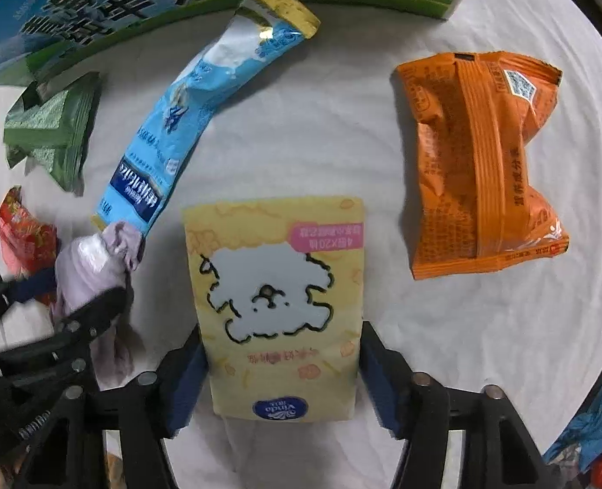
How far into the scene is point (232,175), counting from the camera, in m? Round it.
The camera is 0.15 m from point (232,175).
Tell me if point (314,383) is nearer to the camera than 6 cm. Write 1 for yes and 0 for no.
0
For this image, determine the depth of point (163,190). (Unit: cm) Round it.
Approximately 15 cm.
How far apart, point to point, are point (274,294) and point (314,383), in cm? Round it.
Roughly 4 cm in a straight line.
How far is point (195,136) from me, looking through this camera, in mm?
It's 142 mm away.
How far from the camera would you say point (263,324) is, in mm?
Maybe 92 mm.
